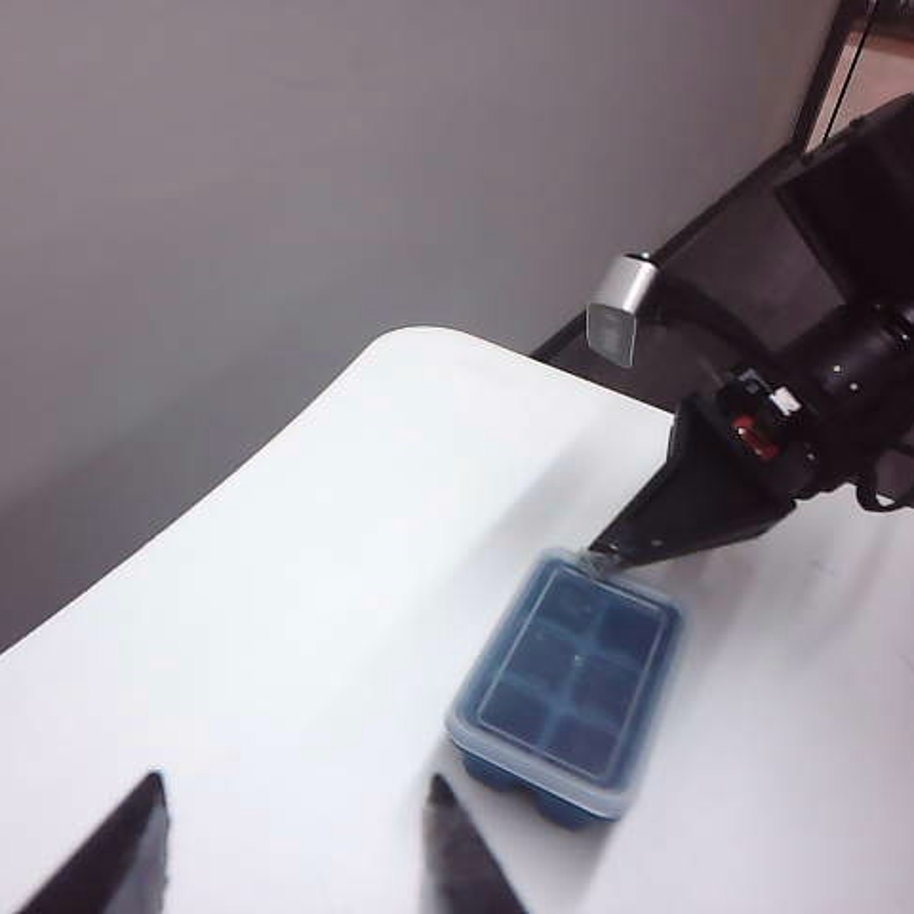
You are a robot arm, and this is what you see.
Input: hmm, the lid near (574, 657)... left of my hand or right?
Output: Relative to my fingers, the lid near (574, 657) is on my right.
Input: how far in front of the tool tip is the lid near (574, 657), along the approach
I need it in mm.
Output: Only counting the approach direction, the lid near (574, 657) is forward of the fingertip plane by 196 mm.
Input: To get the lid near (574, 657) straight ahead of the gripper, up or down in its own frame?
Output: For pointing at the lid near (574, 657), the required vertical shift in gripper coordinates is down.
